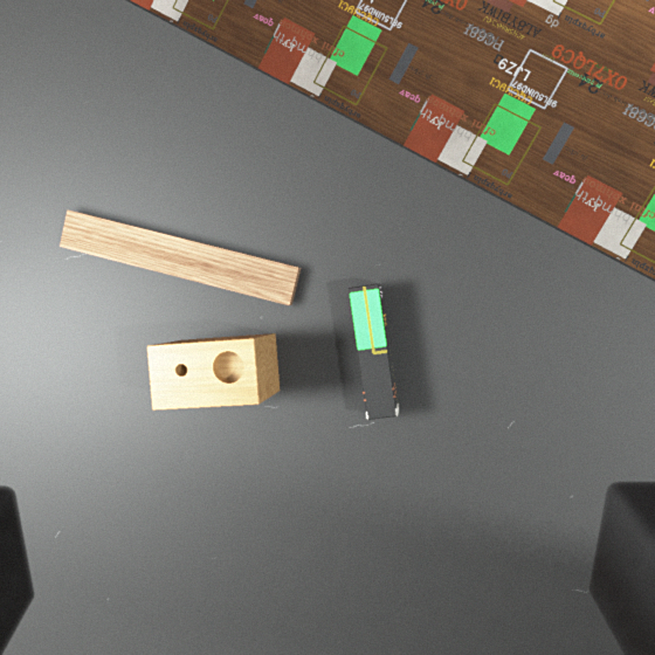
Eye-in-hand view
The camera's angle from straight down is 9 degrees.
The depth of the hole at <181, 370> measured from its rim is 1.6 cm.
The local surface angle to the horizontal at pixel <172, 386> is 0 degrees.
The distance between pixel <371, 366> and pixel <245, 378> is 8.5 cm.
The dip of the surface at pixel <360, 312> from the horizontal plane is 0 degrees.
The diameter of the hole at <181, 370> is 0.9 cm.
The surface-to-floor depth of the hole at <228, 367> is 1.1 cm.
